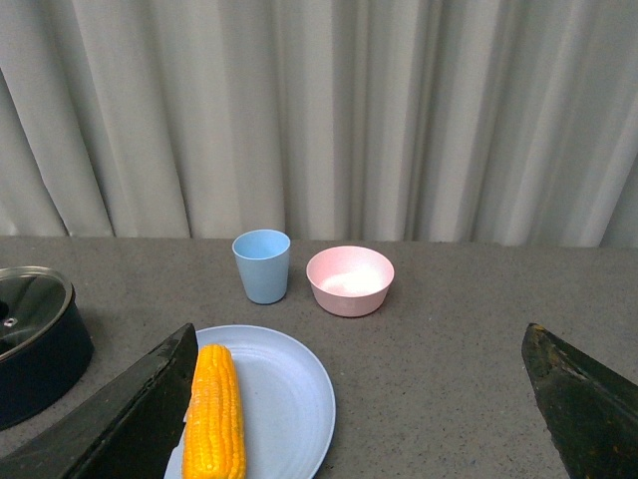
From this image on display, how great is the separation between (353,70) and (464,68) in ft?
0.528

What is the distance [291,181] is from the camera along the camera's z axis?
2.233ft

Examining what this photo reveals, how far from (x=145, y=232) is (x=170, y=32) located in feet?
1.089

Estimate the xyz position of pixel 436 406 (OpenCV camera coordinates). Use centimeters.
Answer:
(12.0, 16.7, 40.7)

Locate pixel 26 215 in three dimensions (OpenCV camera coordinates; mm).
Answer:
(-524, -52, 703)

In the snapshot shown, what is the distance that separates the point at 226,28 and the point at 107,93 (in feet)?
0.657

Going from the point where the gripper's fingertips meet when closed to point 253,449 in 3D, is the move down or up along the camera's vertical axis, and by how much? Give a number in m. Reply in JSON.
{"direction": "down", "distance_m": 0.166}

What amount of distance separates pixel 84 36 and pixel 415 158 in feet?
1.678

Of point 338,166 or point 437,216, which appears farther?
point 437,216

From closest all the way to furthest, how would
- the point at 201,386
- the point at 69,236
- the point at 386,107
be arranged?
the point at 201,386, the point at 386,107, the point at 69,236

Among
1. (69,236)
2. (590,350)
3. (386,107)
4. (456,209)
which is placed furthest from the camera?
(69,236)

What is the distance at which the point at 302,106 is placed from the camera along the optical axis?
609 mm

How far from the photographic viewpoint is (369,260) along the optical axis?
594 millimetres

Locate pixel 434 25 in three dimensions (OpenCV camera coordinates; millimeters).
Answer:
(162, -310, 558)

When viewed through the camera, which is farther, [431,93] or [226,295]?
[431,93]

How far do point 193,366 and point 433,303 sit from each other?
19.41 inches

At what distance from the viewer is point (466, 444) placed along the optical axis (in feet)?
1.214

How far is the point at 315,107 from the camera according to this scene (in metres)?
0.602

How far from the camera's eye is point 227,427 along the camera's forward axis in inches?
13.21

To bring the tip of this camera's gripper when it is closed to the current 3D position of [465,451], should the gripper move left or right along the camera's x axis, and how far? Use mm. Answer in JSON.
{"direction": "right", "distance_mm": 127}

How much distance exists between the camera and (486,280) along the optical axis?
23.61 inches

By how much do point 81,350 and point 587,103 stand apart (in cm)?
77.1

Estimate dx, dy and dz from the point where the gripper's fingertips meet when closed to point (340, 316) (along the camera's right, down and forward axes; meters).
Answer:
(0.020, 0.074, 0.429)

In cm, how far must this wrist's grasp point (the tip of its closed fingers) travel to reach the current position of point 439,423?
34.6

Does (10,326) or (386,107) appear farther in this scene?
(386,107)

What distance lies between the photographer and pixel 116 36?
0.536 meters

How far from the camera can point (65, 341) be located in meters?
0.414
